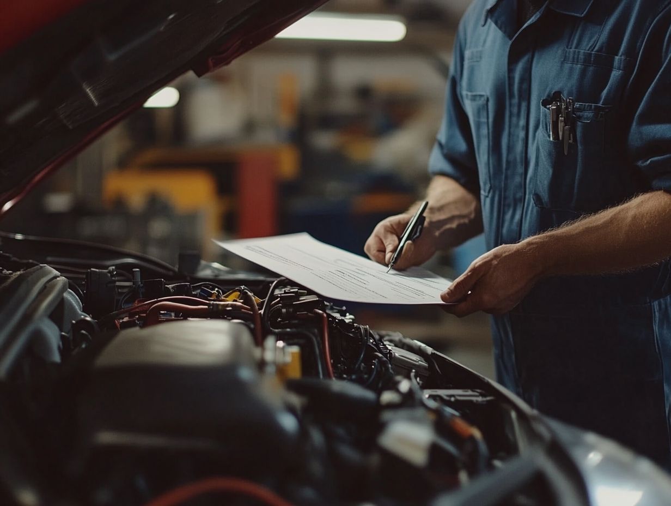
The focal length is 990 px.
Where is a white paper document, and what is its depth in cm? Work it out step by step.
Location: (337, 271)
Edge pixels: (214, 241), (438, 295)
Span in pixels = √((438 - 214)² + (295 - 241)²) = 230 px
Actual span ≈ 29.0 cm
Depth = focal length × actual span / span in pixels = 990 × 29.0 / 230 = 124.8 cm
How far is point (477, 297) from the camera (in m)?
1.206
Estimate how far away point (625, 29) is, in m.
1.301
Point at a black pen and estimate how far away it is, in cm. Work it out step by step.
Location: (410, 233)
Edge pixels: (387, 271), (428, 202)
Span in pixels = √((428 - 387)² + (271 - 202)²) = 80 px
Actual span ≈ 11.4 cm
Depth = focal length × actual span / span in pixels = 990 × 11.4 / 80 = 141.1 cm
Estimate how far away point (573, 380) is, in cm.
140.2
